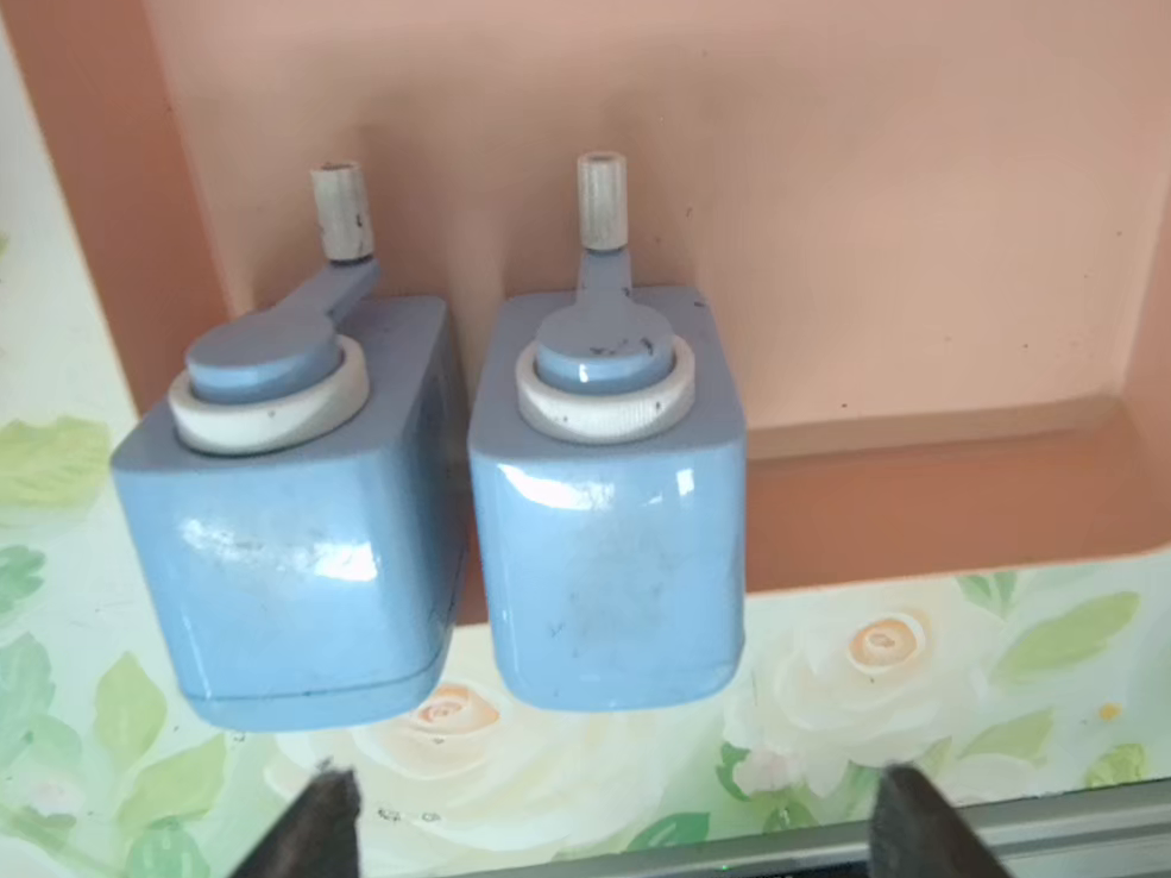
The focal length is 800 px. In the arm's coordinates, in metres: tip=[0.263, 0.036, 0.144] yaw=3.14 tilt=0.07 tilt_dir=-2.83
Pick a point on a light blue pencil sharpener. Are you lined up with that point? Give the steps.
Light blue pencil sharpener: at (609, 431)
Spot straight below the gripper: (602, 504)
Error right in the image ≈ 0.001 m
Error up in the image ≈ 0.011 m
Image right, in the arm's axes = (cos(yaw), sin(yaw)) = (cos(3.14), sin(3.14)) = (-1.000, 0.002)
Image up, in the arm's axes = (-sin(yaw), cos(yaw)) = (-0.002, -1.000)
Move = error right · image right + error up · image up = 0.001 · (-1.000, 0.002) + 0.011 · (-0.002, -1.000) = (-0.001, -0.011) m
New position = tip + move = (0.263, 0.036) + (-0.001, -0.011) = (0.262, 0.025) m
Distance to move = √((-0.001)² + (-0.011)²) = 0.011 m
Lined up (within 0.02 m)? 0.011 < 0.02, so yes
